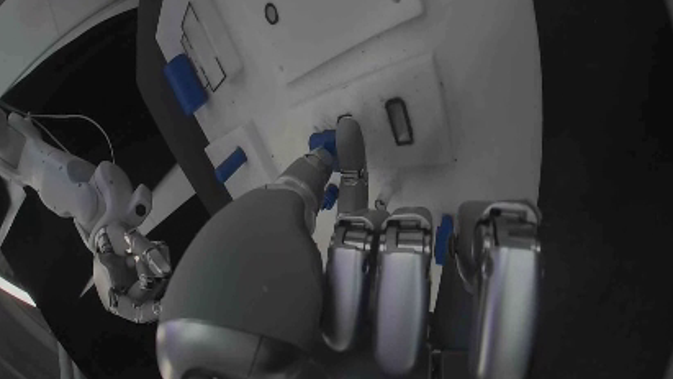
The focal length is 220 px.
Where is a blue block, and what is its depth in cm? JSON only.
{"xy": [180, 73], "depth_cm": 21.6}
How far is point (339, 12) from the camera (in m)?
0.100
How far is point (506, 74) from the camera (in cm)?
7.3
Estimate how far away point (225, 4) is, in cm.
15.2
